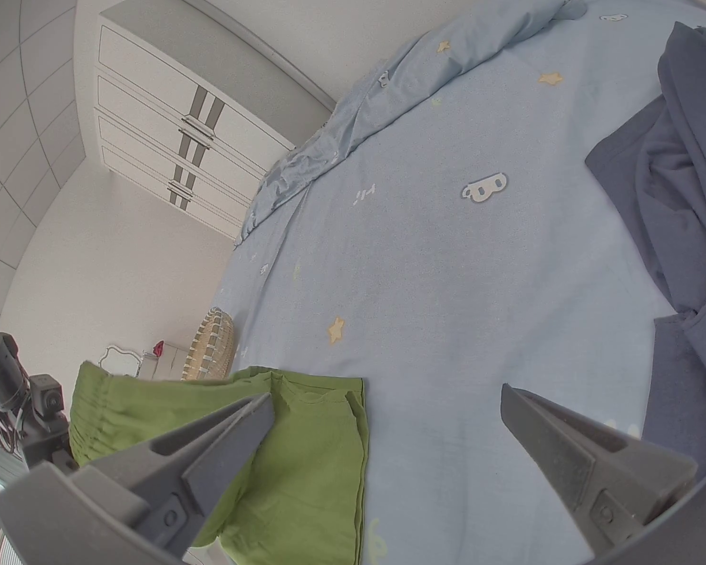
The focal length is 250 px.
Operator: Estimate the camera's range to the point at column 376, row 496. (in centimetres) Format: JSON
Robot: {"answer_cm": 17.1}
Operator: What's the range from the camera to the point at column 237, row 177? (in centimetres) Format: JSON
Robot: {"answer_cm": 160.5}
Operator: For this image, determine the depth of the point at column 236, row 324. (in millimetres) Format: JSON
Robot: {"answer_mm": 667}
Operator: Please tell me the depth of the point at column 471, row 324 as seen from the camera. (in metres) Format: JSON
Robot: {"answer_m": 0.180}
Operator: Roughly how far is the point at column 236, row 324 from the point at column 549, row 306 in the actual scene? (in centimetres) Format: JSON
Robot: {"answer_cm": 71.0}
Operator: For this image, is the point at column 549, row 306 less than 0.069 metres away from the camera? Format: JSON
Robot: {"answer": false}
